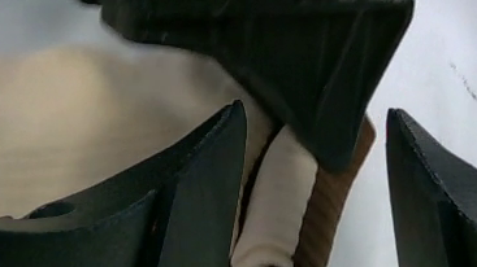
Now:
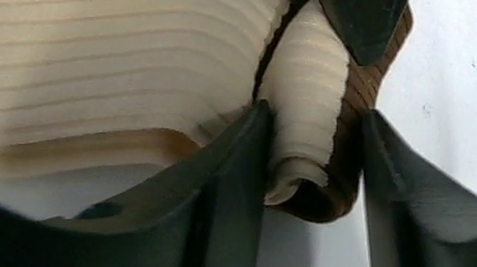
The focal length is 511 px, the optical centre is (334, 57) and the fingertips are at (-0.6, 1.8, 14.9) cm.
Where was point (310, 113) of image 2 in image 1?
[278, 212]
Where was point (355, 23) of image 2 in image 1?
[318, 142]
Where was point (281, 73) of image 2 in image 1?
[259, 183]
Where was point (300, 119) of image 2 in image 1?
[269, 216]
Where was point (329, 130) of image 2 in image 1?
[295, 226]
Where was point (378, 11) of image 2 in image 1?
[338, 129]
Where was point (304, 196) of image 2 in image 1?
out of view
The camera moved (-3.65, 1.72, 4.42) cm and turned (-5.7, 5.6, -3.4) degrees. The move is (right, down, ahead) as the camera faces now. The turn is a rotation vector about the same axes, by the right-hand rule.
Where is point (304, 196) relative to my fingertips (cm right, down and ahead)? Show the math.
Same point in image 1: out of view, so can't triangulate
Estimated depth ≈ 14.8 cm
Right of the camera = (x − centre x) × depth ÷ focal length = (304 − 334) × 14.8 ÷ 511 = -0.9 cm
Down from the camera = (y − centre y) × depth ÷ focal length = (196 − 57) × 14.8 ÷ 511 = 4.0 cm
Offset = (right, down, depth) − fingertips = (-0.9, 4.0, 14.8) − (-0.6, 1.8, 14.9) = (-0.3, 2.2, -0.1) cm
Is that point where the fingertips would close? maybe
